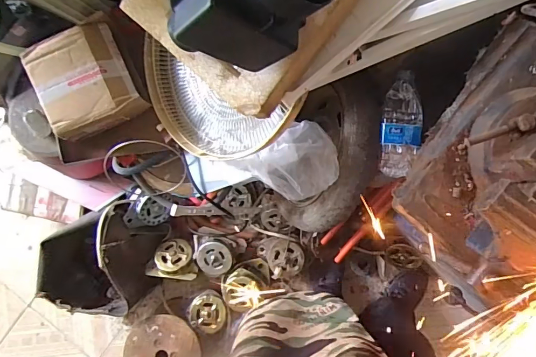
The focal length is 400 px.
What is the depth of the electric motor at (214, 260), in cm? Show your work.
Endpoints: (194, 258), (233, 258)
Actual size ≈ 12.1 cm
Size in the image = 233 − 194 = 39 px
Distance = focal length × actual size ÷ size in the image = 400 × 12.1 ÷ 39 = 124.1 cm
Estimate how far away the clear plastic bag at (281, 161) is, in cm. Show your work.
Endpoints: (238, 170), (319, 125)
Actual size ≈ 20.1 cm
Size in the image = √((319 − 238)² + (170 − 125)²) = 93 px
Distance = focal length × actual size ÷ size in the image = 400 × 20.1 ÷ 93 = 86.5 cm
